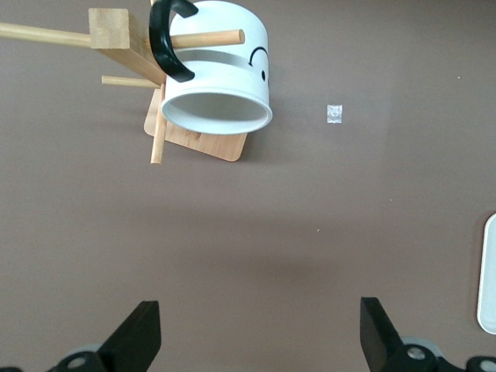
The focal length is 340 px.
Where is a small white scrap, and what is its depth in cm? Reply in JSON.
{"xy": [334, 110], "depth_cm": 56.2}
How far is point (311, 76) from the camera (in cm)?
55.7
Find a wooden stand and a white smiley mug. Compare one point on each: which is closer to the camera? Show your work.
Wooden stand: pixel (118, 37), depth: about 21.9 cm
White smiley mug: pixel (217, 88), depth: about 25.7 cm
Compare the depths: 21.9 < 25.7
Answer: wooden stand
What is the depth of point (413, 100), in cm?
56.5
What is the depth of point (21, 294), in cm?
57.0
